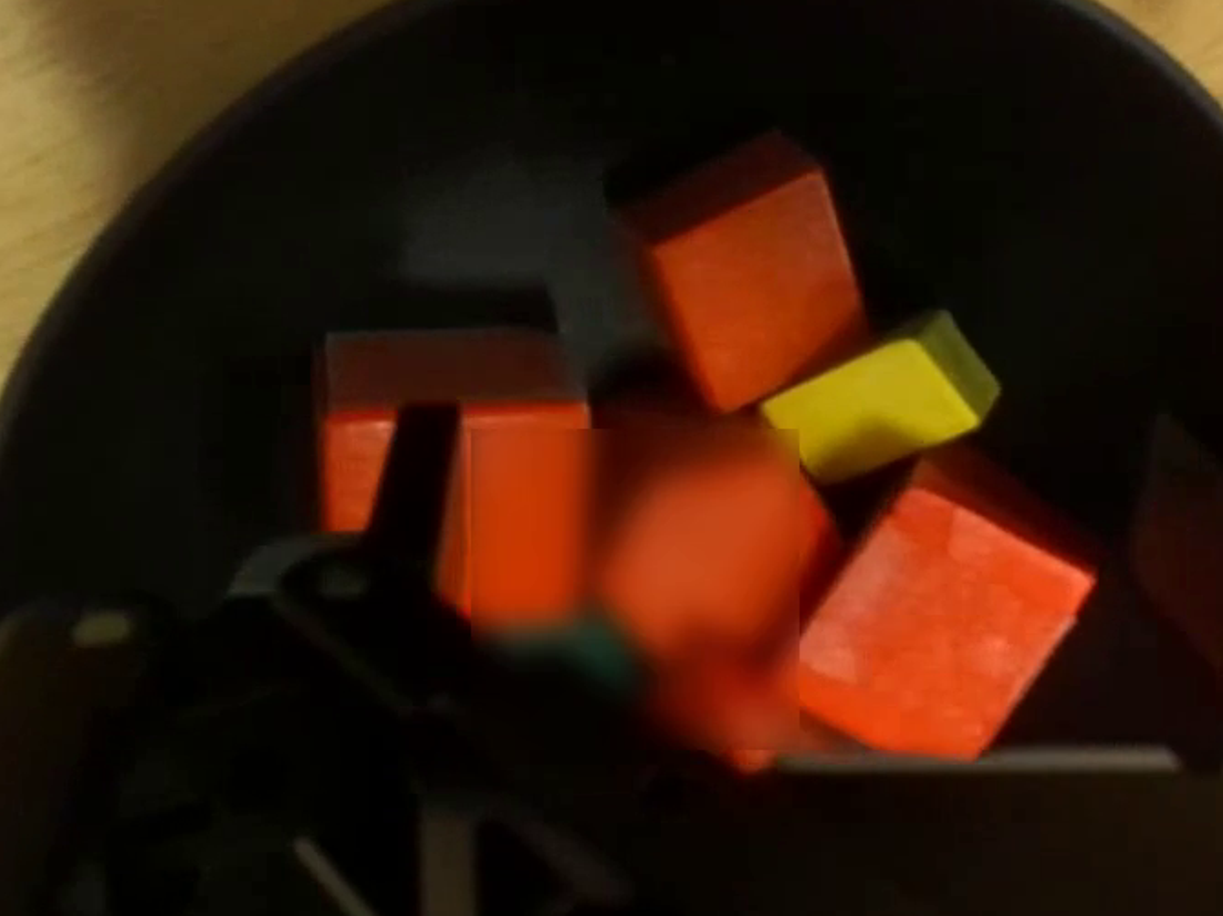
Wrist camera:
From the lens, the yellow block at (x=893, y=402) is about 20.1 cm away.
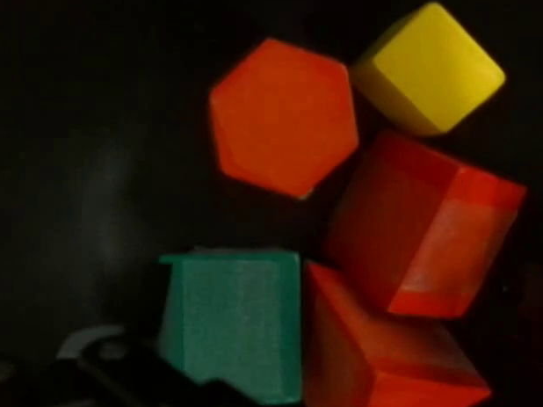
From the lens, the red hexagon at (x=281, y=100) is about 15.5 cm away.
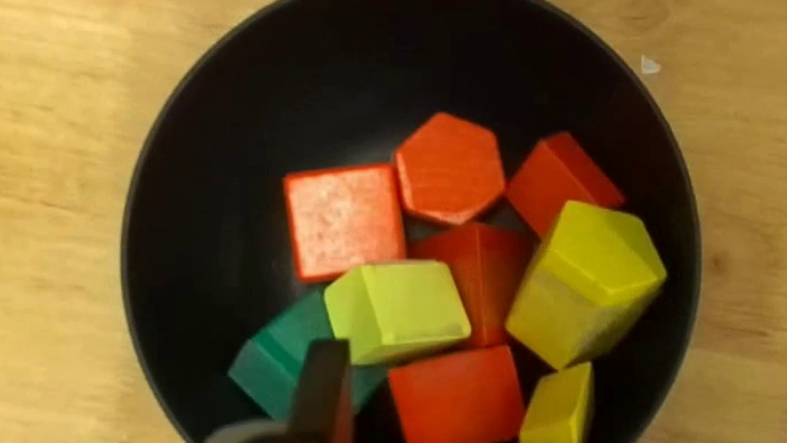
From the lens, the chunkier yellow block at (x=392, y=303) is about 25.9 cm away.
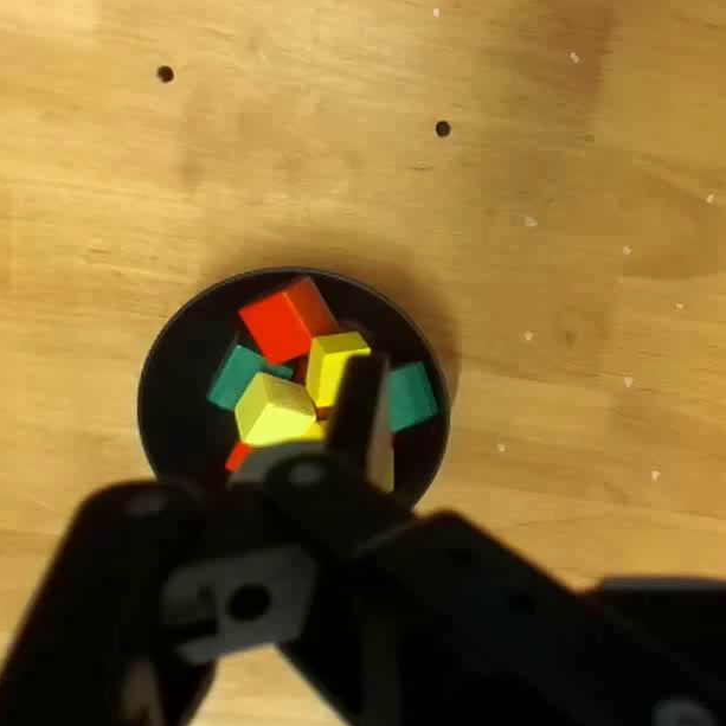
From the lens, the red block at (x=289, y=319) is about 48.1 cm away.
